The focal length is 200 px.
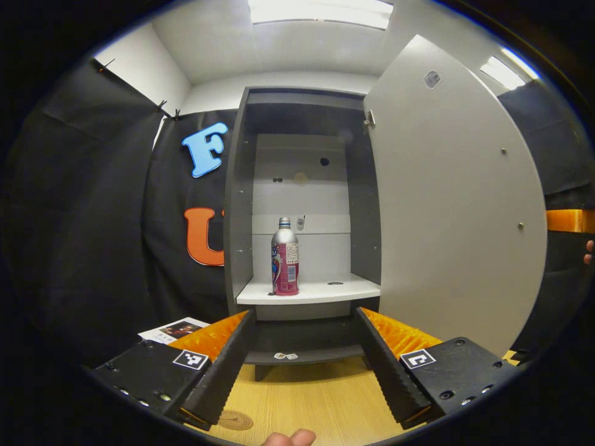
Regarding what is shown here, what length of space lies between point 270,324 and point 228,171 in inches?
22.37

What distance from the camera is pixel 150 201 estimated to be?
0.798m

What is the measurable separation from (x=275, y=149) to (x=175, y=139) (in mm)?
684

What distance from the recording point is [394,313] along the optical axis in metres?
0.356

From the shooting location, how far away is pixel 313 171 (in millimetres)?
721

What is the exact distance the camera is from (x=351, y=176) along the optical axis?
26.46 inches

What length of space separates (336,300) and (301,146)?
633 millimetres

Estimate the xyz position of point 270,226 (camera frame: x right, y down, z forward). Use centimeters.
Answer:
(-9.3, 1.3, 67.8)

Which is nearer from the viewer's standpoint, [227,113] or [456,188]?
[456,188]

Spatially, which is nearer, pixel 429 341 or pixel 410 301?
pixel 429 341

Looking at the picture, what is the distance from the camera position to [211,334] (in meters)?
0.101

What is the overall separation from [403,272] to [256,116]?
640mm

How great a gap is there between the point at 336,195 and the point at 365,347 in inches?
25.85

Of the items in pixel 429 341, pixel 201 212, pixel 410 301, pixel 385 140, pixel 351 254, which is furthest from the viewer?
pixel 201 212

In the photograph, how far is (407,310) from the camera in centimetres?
31.4

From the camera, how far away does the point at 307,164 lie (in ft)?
2.369

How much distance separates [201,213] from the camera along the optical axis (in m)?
0.843

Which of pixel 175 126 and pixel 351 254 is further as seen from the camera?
pixel 175 126

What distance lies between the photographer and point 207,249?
81.3cm

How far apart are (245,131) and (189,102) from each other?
156.7 centimetres

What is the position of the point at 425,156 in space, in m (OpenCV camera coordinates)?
(0.218, -0.132, 0.272)

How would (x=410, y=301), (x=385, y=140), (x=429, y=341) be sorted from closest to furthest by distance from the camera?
(x=429, y=341)
(x=410, y=301)
(x=385, y=140)

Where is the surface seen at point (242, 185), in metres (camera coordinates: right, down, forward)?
(-0.148, -0.114, 0.510)
